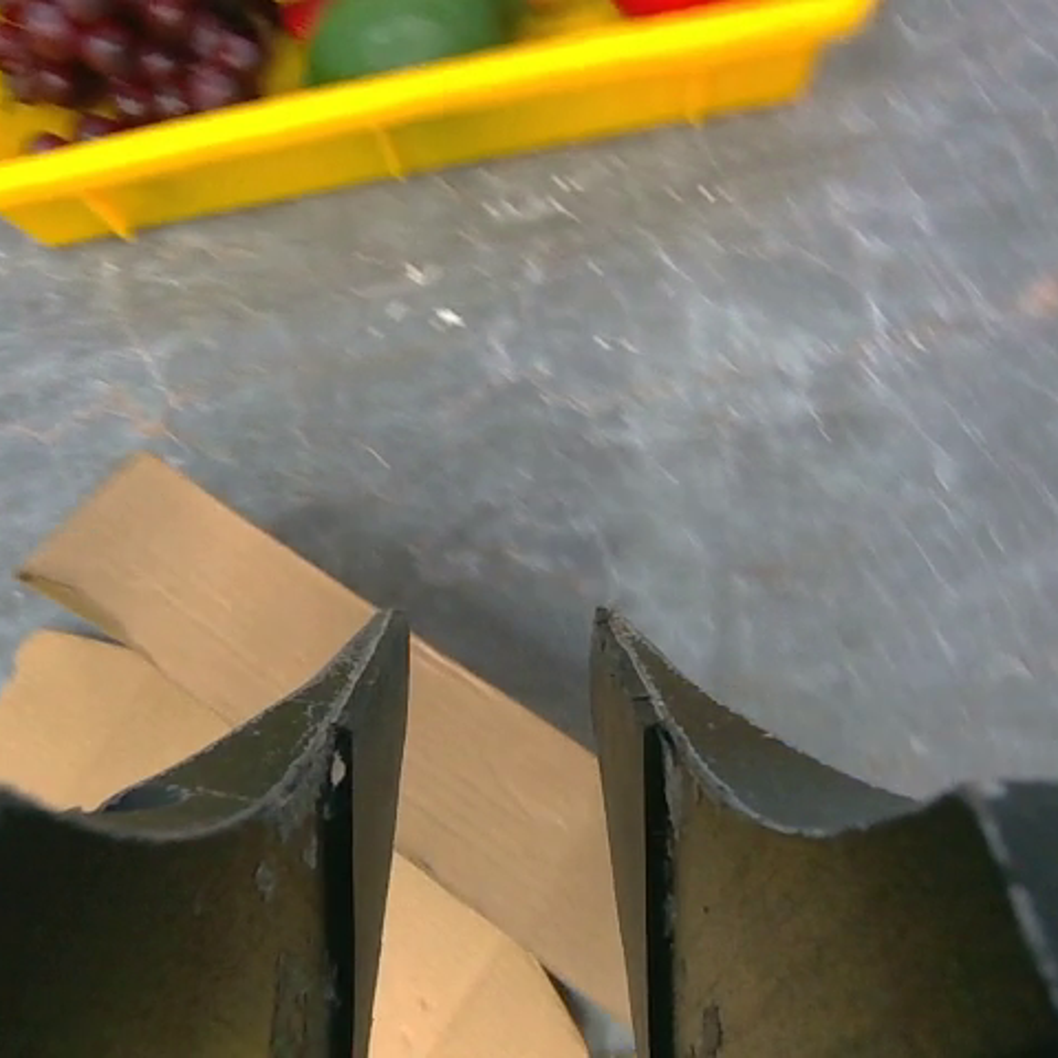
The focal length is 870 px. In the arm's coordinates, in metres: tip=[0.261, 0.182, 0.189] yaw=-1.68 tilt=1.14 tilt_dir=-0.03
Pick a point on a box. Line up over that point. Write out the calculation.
Box: pixel (217, 618)
Going straight down, the gripper lands at: (579, 696)
Gap right in the image ≈ -0.091 m
Gap up in the image ≈ 0.017 m
Image right, in the arm's axes = (cos(yaw), sin(yaw)) = (cos(-1.68), sin(-1.68)) = (-0.109, -0.994)
Image up, in the arm's axes = (-sin(yaw), cos(yaw)) = (0.994, -0.109)
Move = gap right × image right + gap up × image up = -0.091 × (-0.109, -0.994) + 0.017 × (0.994, -0.109) = (0.027, 0.089) m
New position = tip + move = (0.261, 0.182) + (0.027, 0.089) = (0.288, 0.271) m
Distance to move = √(0.027² + 0.089²) = 0.093 m
Lined up before moving (within 0.02 m)? 0.093 ≥ 0.02, so no
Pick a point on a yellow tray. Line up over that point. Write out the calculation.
Yellow tray: pixel (589, 76)
Going straight down, the gripper lands at: (579, 696)
Gap right in the image ≈ 0.016 m
Gap up in the image ≈ 0.215 m
Image right, in the arm's axes = (cos(yaw), sin(yaw)) = (cos(-1.68), sin(-1.68)) = (-0.109, -0.994)
Image up, in the arm's axes = (-sin(yaw), cos(yaw)) = (0.994, -0.109)
Move = gap right × image right + gap up × image up = 0.016 × (-0.109, -0.994) + 0.215 × (0.994, -0.109) = (0.212, -0.039) m
New position = tip + move = (0.261, 0.182) + (0.212, -0.039) = (0.473, 0.143) m
Distance to move = √(0.212² + (-0.039)²) = 0.216 m
Lined up before moving (within 0.02 m)? 0.216 ≥ 0.02, so no
